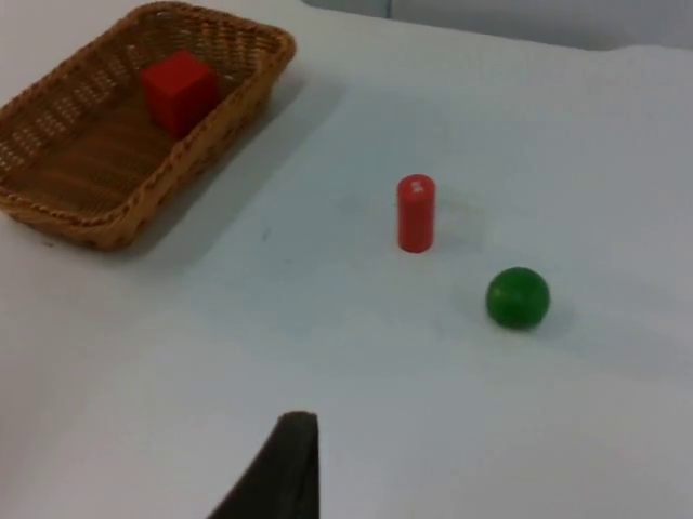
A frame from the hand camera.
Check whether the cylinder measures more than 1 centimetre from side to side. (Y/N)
Y
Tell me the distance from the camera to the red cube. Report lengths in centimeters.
58.5 centimetres
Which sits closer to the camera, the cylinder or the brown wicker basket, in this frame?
the cylinder
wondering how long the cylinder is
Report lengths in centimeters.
6.4 centimetres
